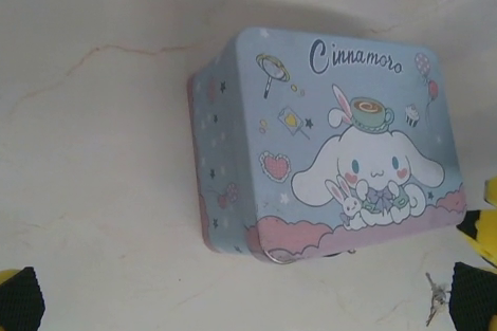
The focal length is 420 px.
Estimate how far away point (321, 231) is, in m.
0.226
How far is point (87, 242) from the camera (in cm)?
23.6
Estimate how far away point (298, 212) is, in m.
0.221
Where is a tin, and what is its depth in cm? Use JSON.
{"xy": [319, 147], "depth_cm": 23.7}
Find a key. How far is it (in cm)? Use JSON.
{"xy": [435, 295], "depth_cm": 36.3}
